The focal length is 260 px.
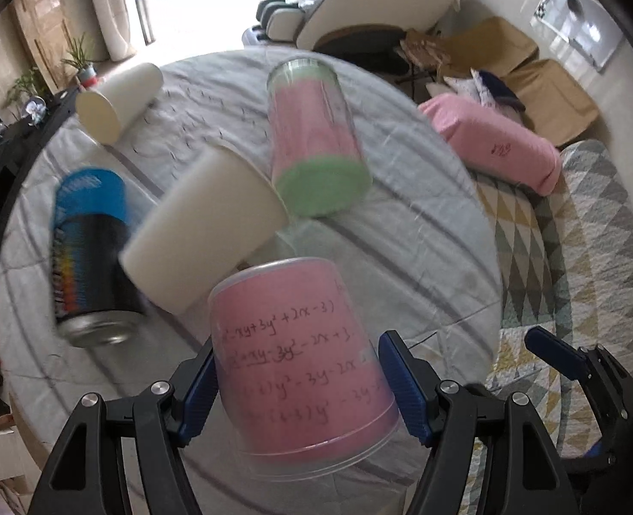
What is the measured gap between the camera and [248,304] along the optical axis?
0.08 metres

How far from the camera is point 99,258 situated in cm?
11.2

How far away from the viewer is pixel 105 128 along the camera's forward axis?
6.90 inches

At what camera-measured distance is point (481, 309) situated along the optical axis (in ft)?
0.63

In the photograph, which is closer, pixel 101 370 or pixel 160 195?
pixel 101 370

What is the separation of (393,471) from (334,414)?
13.2 cm

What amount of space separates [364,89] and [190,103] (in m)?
0.20

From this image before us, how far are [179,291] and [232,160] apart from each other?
7.5cm

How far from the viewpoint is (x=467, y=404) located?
6.2 cm

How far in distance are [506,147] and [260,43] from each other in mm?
1460

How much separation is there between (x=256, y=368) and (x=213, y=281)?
83 millimetres

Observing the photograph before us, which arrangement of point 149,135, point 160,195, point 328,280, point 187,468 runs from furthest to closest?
1. point 149,135
2. point 160,195
3. point 187,468
4. point 328,280

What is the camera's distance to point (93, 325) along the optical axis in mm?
98

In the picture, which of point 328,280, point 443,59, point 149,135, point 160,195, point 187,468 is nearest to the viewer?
point 328,280

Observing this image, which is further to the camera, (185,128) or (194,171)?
(185,128)

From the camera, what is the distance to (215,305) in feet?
0.29

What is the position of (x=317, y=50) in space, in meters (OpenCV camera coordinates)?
(0.027, -1.260, 1.241)

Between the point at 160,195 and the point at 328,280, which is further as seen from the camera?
the point at 160,195

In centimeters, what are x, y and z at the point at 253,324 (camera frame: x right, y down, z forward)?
(-2.0, 2.1, 7.8)

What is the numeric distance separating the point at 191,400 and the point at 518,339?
82.4 cm

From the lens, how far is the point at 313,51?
124.7 cm

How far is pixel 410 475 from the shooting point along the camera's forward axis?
0.14 meters

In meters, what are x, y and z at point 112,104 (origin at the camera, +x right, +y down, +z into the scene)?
(-0.181, -0.142, 0.154)
